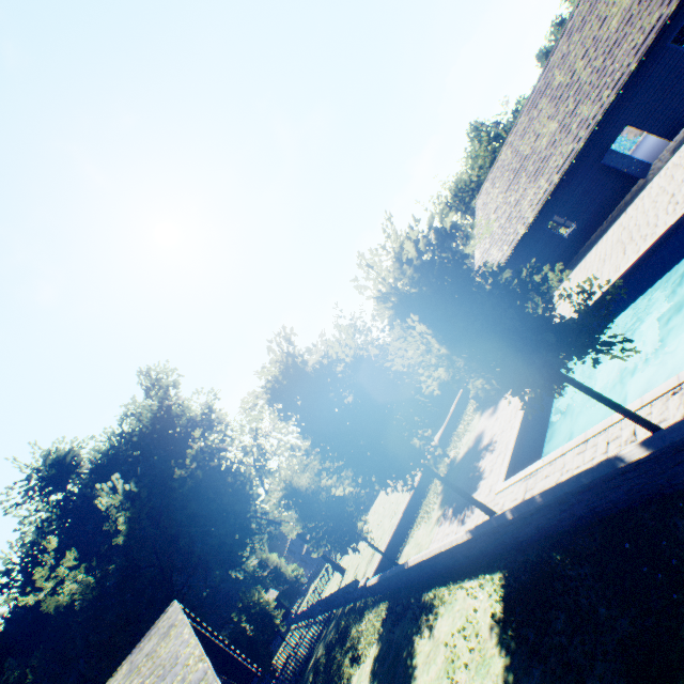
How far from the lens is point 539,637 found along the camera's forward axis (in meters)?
6.15

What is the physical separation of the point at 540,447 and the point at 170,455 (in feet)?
121

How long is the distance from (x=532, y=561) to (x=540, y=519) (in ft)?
3.34

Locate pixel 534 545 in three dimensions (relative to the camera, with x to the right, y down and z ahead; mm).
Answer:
(4438, 4683, 7867)

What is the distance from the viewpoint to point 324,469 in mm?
10008

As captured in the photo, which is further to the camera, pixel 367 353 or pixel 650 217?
pixel 650 217

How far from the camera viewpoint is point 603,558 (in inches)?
231

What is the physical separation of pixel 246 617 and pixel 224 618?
3535 centimetres

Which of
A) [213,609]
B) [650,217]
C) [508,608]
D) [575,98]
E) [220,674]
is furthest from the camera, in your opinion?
[213,609]

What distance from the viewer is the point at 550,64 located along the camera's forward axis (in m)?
20.9

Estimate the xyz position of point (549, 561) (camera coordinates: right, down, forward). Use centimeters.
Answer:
(427, 451, 702)

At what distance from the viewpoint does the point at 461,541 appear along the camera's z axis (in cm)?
973

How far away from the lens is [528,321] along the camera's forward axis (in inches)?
223

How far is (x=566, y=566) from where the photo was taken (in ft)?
21.5

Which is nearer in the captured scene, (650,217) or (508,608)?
(508,608)

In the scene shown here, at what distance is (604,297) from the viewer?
5.95 metres

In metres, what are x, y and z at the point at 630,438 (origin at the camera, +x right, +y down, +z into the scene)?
(5.91, 1.98, 7.01)

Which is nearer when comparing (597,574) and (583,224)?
(597,574)

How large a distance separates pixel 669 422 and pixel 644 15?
67.2ft

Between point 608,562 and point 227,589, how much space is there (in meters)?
78.9

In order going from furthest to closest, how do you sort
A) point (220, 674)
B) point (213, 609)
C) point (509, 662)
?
point (213, 609) → point (220, 674) → point (509, 662)

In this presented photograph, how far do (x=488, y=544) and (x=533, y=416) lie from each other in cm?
646

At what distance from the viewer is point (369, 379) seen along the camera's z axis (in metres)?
10.2
